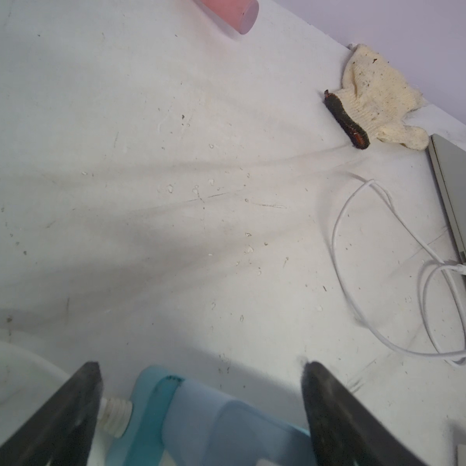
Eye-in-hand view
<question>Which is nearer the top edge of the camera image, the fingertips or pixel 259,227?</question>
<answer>pixel 259,227</answer>
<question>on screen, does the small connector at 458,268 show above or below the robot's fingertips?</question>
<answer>above</answer>
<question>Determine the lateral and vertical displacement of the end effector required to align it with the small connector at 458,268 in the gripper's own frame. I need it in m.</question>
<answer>0.274 m to the right; 0.075 m down</answer>
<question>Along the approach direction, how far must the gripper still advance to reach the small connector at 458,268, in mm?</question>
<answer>172 mm</answer>
